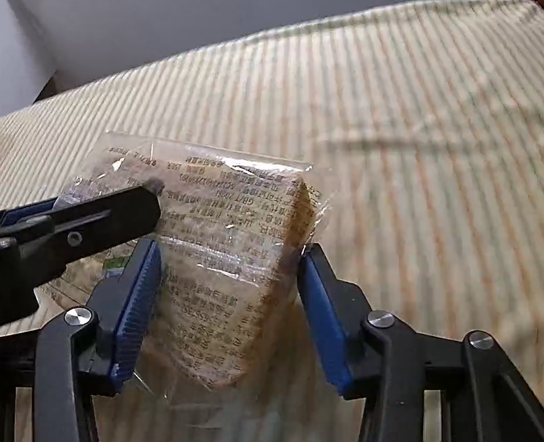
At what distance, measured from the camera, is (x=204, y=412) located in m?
0.127

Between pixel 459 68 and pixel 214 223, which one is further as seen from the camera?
pixel 459 68

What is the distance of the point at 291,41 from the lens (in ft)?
0.840

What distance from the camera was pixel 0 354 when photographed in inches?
2.44

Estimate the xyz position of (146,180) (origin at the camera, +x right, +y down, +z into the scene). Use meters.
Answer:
(-0.049, -0.015, 0.132)

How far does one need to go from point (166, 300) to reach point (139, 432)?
7.0 cm

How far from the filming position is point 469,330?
0.391ft

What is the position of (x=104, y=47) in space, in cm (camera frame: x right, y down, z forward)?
(-38.4, -39.3, 68.6)

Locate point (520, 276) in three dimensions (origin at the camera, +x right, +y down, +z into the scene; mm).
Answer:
(105, 28, 123)

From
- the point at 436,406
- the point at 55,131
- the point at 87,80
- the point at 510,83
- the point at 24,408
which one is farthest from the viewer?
the point at 87,80

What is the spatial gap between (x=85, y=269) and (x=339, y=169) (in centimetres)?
12.9

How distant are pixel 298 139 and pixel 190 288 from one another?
11.8cm

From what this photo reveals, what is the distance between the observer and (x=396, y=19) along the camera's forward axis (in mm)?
237

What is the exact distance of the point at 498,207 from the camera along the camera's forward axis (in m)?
0.143

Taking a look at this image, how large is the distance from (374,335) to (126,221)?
0.273 ft

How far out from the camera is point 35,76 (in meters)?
0.649

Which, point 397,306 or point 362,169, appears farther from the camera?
point 362,169

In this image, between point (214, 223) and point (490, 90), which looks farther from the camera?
point (490, 90)

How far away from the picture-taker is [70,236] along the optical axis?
0.296 feet

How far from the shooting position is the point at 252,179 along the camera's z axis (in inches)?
4.80

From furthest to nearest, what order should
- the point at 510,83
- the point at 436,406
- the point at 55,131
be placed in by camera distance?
1. the point at 55,131
2. the point at 510,83
3. the point at 436,406

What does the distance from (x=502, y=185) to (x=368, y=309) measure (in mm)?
112

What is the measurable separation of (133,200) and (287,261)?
2.15 inches
